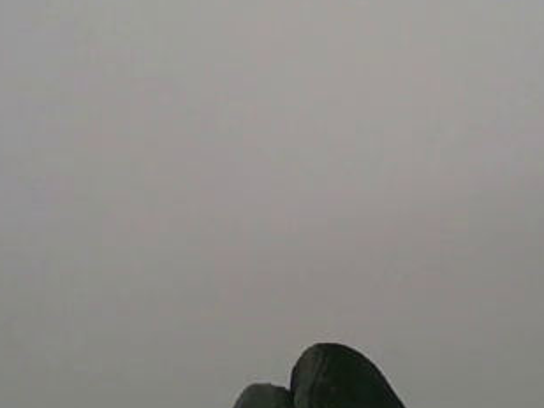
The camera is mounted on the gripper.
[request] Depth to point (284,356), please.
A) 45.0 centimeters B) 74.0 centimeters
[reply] B)
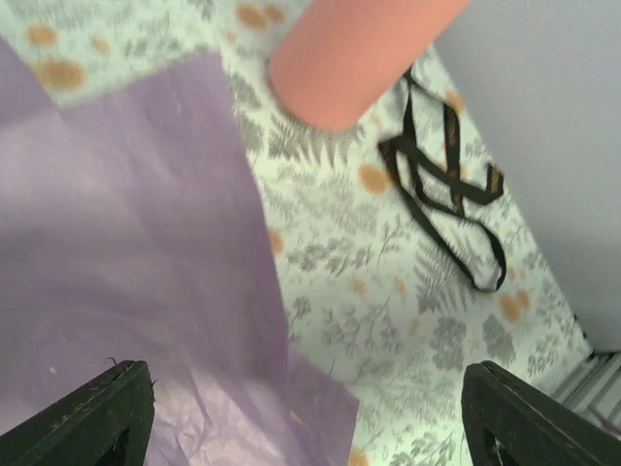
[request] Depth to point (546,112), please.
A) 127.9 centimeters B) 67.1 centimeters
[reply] B)
